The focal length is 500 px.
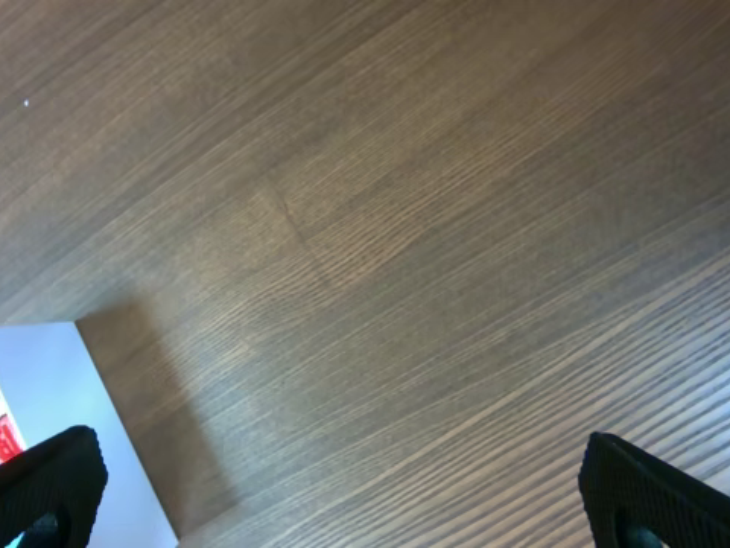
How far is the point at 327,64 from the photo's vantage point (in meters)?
0.363

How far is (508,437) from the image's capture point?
1.104 feet

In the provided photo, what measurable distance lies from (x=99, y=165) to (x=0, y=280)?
129 millimetres

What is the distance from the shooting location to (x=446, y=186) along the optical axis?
349 mm

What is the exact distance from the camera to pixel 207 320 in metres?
0.366

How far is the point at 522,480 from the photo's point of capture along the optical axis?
0.334 m

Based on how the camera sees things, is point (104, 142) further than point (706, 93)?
Yes

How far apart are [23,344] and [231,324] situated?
0.455 feet

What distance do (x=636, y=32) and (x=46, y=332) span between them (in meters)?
0.462

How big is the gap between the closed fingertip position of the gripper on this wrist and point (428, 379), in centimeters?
25.7

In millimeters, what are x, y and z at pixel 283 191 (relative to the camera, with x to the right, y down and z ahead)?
(-61, -61, 363)

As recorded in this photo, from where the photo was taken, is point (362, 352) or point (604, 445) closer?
point (604, 445)

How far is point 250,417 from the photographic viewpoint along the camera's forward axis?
0.359 meters

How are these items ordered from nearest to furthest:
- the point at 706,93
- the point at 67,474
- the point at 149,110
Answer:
the point at 67,474 < the point at 706,93 < the point at 149,110

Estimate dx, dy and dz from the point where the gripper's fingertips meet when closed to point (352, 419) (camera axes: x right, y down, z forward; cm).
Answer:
(-0.5, 6.8, 25.5)

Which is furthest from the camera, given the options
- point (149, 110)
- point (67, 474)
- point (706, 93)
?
point (149, 110)

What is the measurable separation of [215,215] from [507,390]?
0.245m

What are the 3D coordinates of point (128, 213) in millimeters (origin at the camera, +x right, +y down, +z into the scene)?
(-186, -47, 378)

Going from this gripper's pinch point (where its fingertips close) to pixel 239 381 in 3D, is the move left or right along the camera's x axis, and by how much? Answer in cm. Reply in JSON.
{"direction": "left", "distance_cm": 8.8}

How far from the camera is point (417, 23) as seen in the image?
0.356 metres

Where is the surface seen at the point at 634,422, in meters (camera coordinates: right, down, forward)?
(0.175, 0.096, 0.327)

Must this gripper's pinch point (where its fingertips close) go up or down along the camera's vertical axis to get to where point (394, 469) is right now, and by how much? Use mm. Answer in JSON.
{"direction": "down", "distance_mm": 102}

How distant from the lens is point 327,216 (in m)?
0.358

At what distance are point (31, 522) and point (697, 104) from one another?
15.78 inches

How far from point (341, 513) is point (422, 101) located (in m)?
0.298

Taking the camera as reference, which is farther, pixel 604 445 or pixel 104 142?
pixel 104 142

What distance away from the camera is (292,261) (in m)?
0.360
